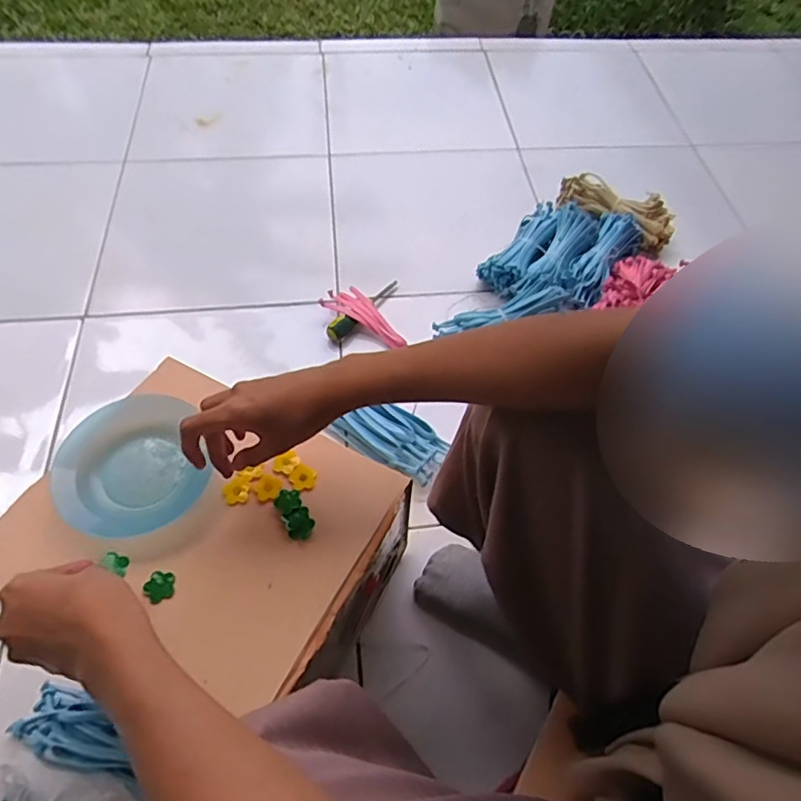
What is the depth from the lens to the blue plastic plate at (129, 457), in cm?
49.1
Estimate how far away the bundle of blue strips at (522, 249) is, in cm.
98.9
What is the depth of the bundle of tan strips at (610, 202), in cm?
106.7
